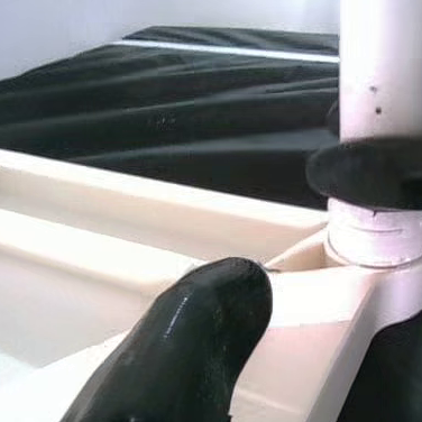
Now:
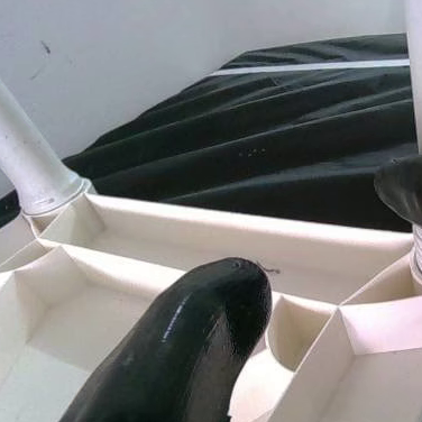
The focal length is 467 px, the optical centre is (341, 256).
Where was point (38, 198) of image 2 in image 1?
out of view
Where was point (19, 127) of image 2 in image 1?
out of view
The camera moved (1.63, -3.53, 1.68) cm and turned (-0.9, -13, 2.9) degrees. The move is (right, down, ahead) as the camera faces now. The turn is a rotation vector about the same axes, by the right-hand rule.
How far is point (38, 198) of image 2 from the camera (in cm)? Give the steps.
Same point in image 1: out of view, so can't triangulate
Depth by eye ≈ 32.8 cm
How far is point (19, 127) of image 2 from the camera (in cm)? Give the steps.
Same point in image 1: out of view, so can't triangulate
Depth by eye ≈ 31.1 cm
